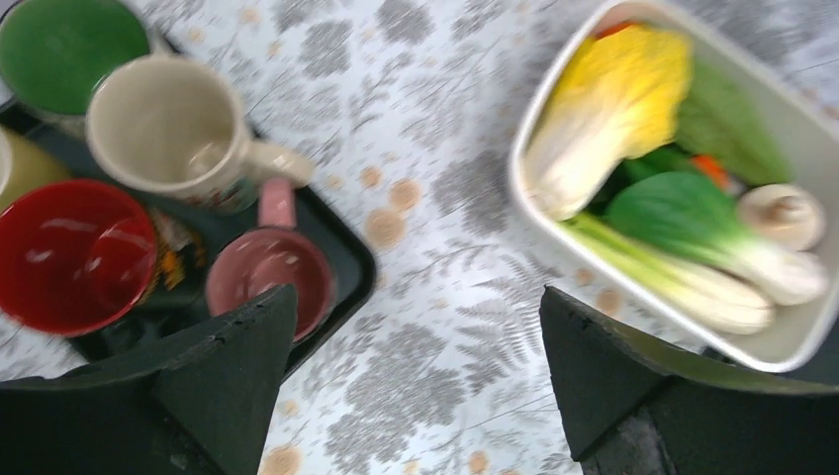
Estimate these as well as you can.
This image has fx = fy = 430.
Scanning the camera image from right to left, does the cream mug near (30, 168) show up earlier than the gripper?
(a) no
(b) yes
(a)
Which side of the cream mug near (30, 168) would you tap to send it away from the middle of the picture, left or right?
(a) right
(b) left
(a)
